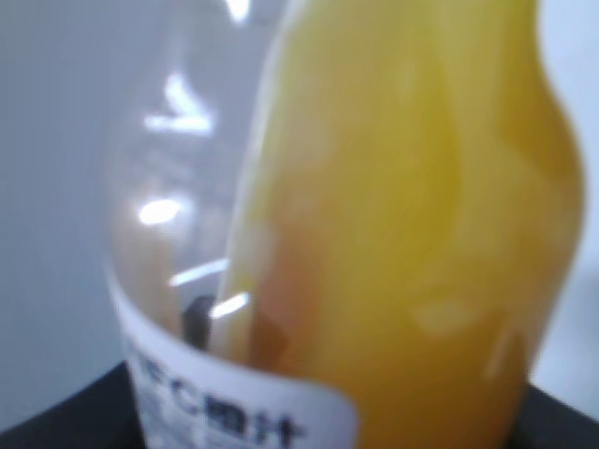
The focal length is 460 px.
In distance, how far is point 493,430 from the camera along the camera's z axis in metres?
0.067

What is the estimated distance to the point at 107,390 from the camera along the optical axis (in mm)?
76

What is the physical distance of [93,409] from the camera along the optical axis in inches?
2.77

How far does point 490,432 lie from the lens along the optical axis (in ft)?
0.223

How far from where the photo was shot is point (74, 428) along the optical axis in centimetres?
6.4

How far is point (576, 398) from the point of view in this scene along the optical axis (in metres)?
0.161

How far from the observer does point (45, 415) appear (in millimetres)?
68

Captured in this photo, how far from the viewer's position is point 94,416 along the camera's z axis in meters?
0.068

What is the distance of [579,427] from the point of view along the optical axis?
0.066 metres
